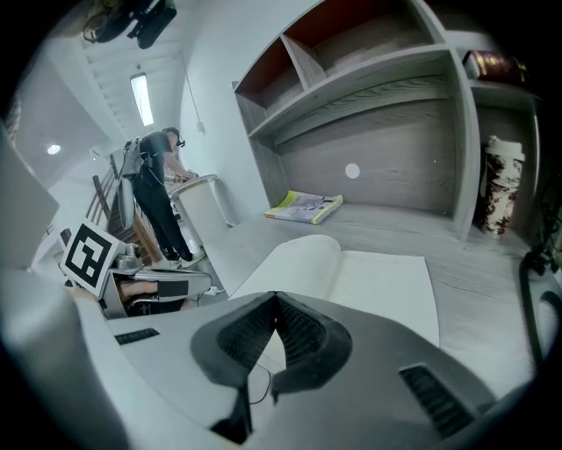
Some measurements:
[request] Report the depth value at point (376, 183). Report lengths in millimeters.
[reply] Around 331 millimeters.
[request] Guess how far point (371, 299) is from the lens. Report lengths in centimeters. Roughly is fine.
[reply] Around 14 centimeters.
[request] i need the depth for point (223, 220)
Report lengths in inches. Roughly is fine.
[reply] Around 48 inches.
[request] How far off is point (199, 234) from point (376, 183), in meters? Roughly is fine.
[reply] Around 1.26 meters.
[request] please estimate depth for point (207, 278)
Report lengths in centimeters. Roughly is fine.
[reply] Around 17 centimeters.
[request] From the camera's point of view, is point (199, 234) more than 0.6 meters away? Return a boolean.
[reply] True
